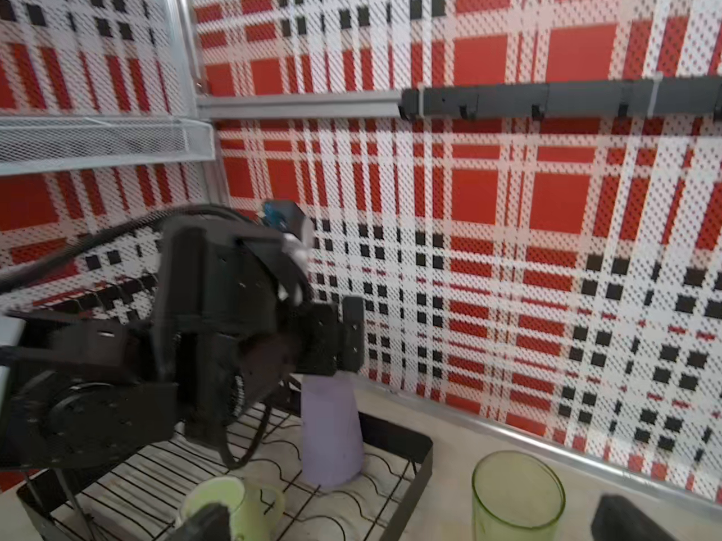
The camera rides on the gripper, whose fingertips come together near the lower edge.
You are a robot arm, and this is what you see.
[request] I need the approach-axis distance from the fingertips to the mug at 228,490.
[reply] roughly 18.9 centimetres
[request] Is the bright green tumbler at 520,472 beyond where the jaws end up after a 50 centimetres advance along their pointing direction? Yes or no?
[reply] no
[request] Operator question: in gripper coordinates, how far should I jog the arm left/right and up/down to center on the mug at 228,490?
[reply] left 17.5 centimetres and down 21.0 centimetres
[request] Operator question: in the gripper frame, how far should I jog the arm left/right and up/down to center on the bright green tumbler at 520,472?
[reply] right 11.0 centimetres and down 21.3 centimetres
